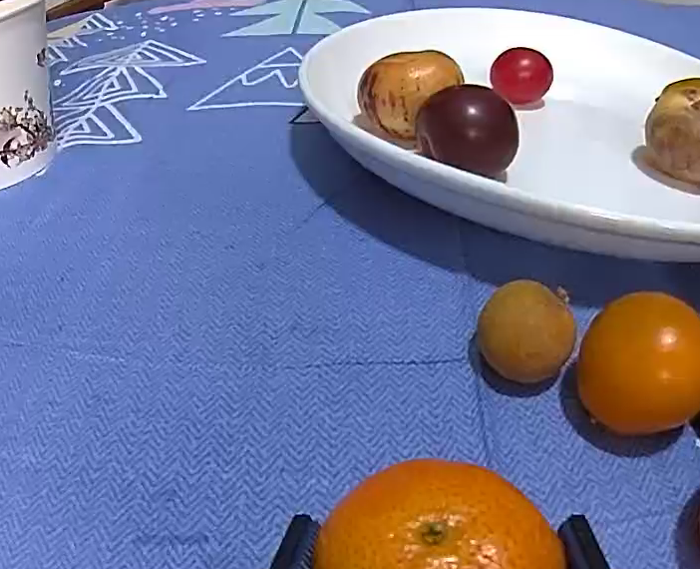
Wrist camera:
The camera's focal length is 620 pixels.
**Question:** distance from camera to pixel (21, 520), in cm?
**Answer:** 13.4 cm

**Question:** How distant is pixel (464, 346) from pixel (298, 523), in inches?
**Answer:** 3.4 in

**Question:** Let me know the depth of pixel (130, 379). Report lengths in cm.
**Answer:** 17.1 cm

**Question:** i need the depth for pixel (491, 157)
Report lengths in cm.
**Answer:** 21.7 cm

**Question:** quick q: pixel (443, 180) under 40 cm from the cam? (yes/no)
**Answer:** Yes

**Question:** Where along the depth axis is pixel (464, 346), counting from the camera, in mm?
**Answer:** 179 mm

